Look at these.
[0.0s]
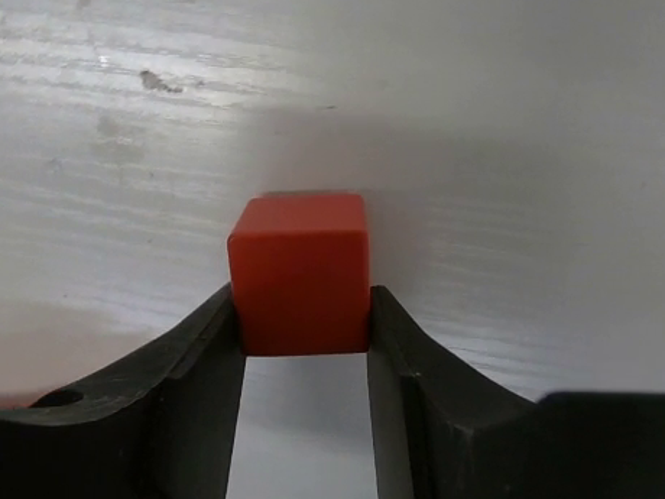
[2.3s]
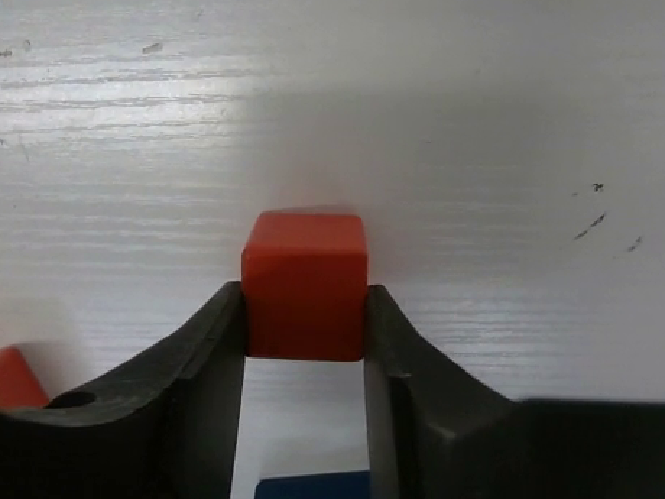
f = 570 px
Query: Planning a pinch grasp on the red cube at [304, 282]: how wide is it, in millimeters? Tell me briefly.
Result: I'd put it at 30 millimetres.
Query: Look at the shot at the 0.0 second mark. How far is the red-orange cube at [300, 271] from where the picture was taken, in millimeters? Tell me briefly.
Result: It's about 125 millimetres away.
